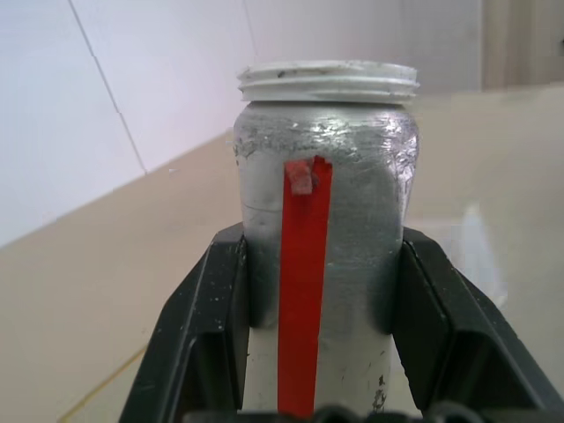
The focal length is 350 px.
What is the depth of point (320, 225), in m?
0.07
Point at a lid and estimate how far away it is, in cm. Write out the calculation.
Position in the image: (355, 81)
Edge pixels: (240, 79), (417, 83)
Apparent size = √((417 − 240)² + (83 − 79)²) = 177 px
Physical size ≈ 3.6 cm
Depth = focal length × physical size / apparent size = 350 × 3.6 / 177 = 7.1 cm
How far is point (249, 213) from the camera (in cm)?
7.6
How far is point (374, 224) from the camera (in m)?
0.07
